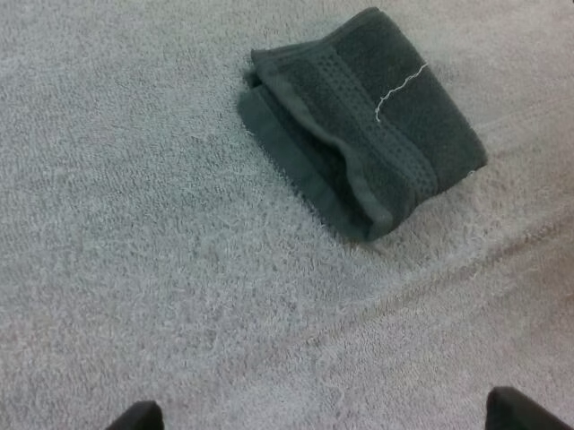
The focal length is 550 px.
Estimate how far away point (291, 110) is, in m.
0.328
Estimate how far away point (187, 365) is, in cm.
26.1
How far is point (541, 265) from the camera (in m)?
0.388
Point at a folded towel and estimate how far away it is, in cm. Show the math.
Position in the image: (368, 124)
Endpoints: (299, 43), (415, 207)
Apparent span = sqrt((415 - 299)^2 + (207 - 43)^2) = 201 px
Real span ≈ 12.9 cm
Depth = focal length * real span / apparent span = 550 * 12.9 / 201 = 35.3 cm
